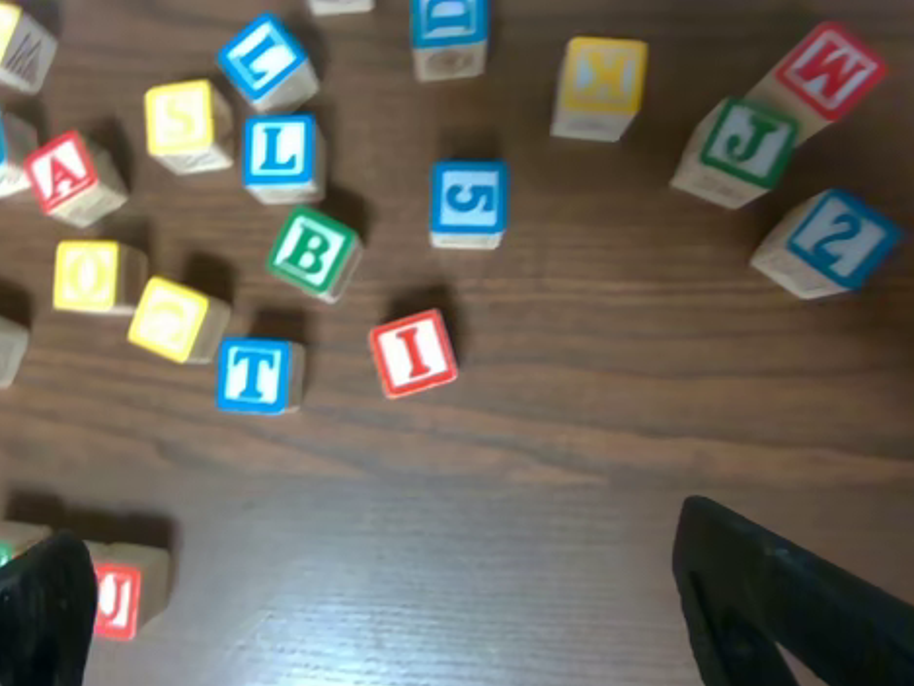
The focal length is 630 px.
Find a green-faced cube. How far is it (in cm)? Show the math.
Pixel: (316, 254)
Endpoints: (279, 236), (352, 272)
Span in the image = sqrt((352 - 279)^2 + (272 - 236)^2) = 81 px
Real span ≈ 3.5 cm
Depth = focal length * real span / span in the image = 630 * 3.5 / 81 = 27.2 cm
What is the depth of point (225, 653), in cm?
29.3
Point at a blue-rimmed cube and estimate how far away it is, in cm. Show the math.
Pixel: (264, 61)
Endpoints: (242, 93), (299, 45)
Span in the image = sqrt((299 - 242)^2 + (93 - 45)^2) = 75 px
Real span ≈ 3.2 cm
Depth = focal length * real span / span in the image = 630 * 3.2 / 75 = 26.9 cm
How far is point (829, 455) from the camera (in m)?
0.259
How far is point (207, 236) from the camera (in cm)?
30.5
